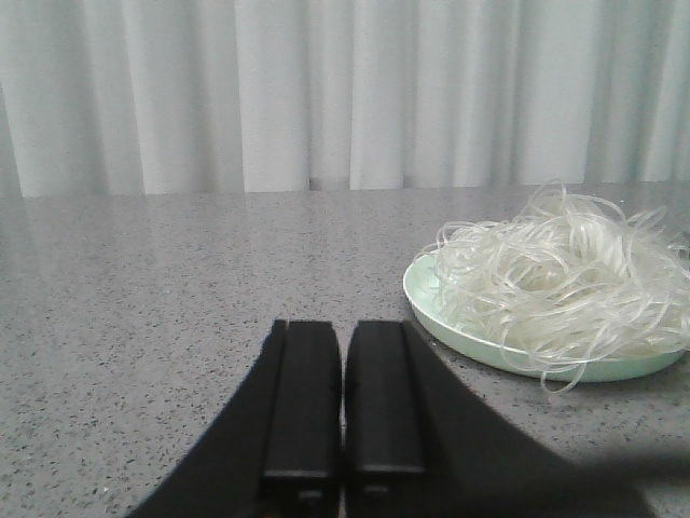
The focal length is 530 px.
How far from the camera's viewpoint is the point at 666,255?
29.9 centimetres

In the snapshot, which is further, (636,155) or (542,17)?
(636,155)

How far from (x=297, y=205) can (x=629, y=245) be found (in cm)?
43.2

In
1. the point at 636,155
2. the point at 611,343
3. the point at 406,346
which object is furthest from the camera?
the point at 636,155

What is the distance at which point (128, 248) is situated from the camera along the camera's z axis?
1.700 feet

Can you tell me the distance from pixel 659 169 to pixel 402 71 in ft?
1.268

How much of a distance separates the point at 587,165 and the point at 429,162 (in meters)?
0.220

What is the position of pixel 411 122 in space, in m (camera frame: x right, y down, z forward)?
(0.092, -0.159, 0.746)

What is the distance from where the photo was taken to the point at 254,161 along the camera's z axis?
0.728 meters

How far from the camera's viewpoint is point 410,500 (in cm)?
7.3

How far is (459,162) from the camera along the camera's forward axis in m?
0.740

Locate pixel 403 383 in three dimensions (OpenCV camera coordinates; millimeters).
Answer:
(10, 26, 91)

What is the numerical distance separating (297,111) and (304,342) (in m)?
0.646

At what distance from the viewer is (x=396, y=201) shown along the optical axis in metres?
0.674

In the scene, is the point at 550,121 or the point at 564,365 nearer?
the point at 564,365

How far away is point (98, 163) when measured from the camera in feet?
2.424

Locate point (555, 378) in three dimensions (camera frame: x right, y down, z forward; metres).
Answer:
(0.112, 0.076, 0.284)

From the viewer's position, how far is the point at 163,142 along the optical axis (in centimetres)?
71.7

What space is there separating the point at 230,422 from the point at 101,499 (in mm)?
182

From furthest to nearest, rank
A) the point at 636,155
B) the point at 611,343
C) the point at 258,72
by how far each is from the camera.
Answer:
the point at 636,155 → the point at 258,72 → the point at 611,343

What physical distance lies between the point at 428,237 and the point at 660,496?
1.116ft

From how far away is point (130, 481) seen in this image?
227 mm

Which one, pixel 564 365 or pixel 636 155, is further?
pixel 636 155
